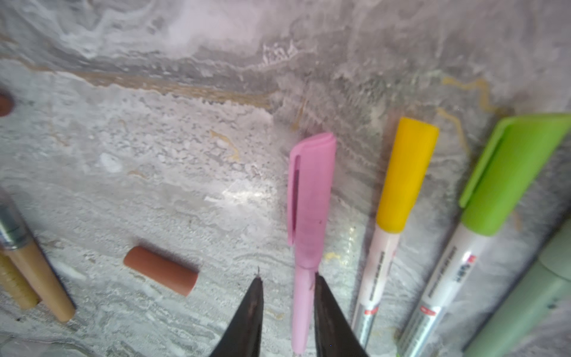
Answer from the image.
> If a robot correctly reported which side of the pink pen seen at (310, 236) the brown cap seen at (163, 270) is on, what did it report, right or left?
Left
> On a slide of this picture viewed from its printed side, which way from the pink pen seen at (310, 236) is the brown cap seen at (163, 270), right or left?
Left
